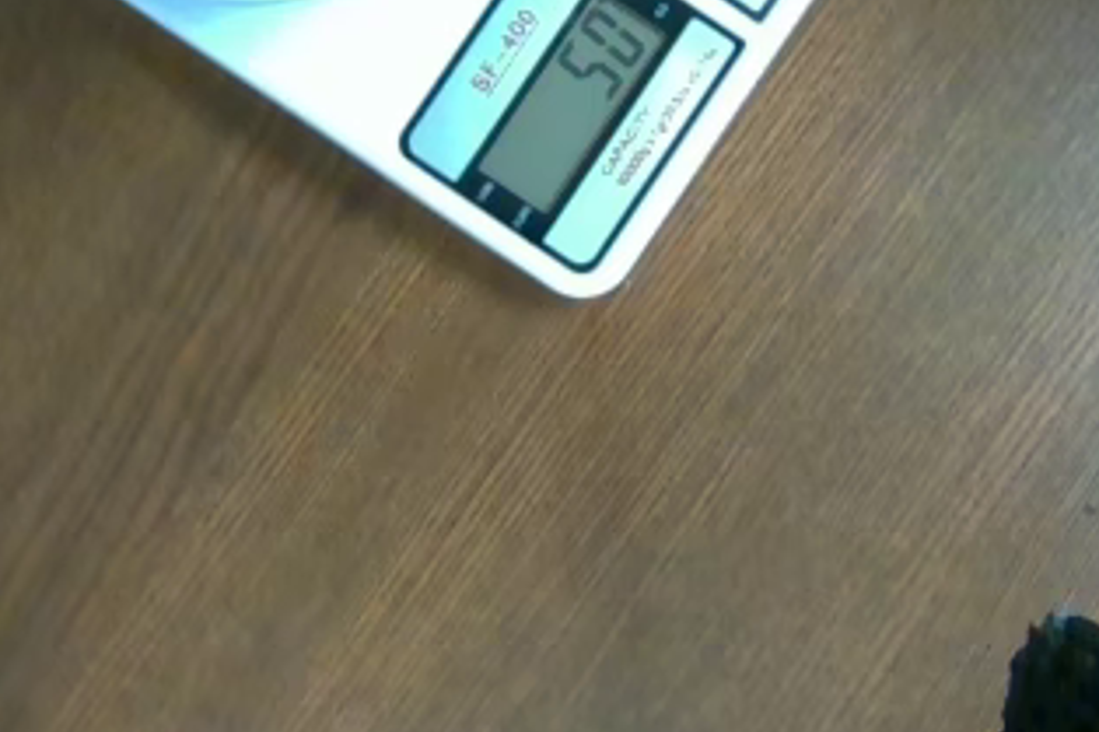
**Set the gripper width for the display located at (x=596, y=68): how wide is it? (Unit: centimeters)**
roughly 2.0 centimeters

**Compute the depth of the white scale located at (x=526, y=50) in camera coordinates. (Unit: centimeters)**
Roughly 27.1 centimeters from the viewpoint.

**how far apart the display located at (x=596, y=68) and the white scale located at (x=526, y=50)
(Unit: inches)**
0.7 inches or so.

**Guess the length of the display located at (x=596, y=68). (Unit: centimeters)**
5.2 centimeters.

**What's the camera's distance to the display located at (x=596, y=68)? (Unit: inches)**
10.7 inches from the camera.

